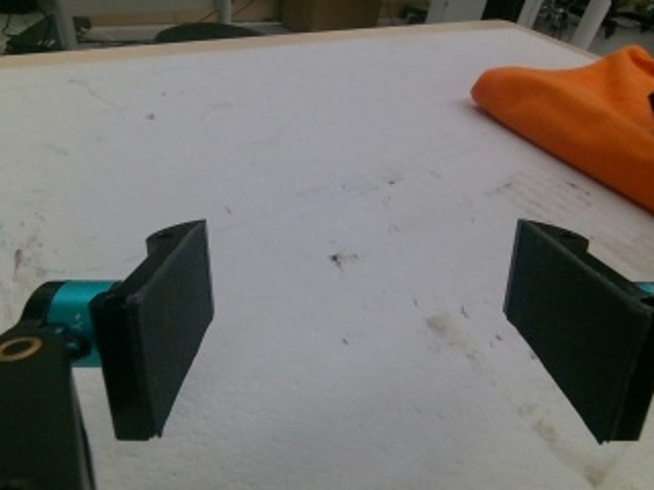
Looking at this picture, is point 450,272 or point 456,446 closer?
point 456,446

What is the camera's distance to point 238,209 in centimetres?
21.5

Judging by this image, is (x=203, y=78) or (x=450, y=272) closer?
(x=450, y=272)

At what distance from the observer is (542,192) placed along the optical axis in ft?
0.89

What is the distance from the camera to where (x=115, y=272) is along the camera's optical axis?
6.85 inches

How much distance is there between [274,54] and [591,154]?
25.6 cm

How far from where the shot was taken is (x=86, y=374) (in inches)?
5.42

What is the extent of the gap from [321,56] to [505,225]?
0.790ft

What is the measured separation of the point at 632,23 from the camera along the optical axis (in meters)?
3.32

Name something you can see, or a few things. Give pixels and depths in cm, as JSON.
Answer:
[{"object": "cloth", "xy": [591, 113], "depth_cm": 28.9}]

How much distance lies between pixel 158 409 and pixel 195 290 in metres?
0.03

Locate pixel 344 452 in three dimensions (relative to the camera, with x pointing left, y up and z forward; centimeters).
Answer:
(-0.5, -6.4, 13.6)

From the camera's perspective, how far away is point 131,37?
6.424 feet

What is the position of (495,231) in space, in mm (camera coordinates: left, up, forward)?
(-89, 7, 235)

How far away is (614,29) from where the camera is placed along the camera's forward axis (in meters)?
3.31

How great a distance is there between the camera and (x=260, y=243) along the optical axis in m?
0.20

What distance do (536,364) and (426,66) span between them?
0.32 m

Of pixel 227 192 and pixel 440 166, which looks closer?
pixel 227 192
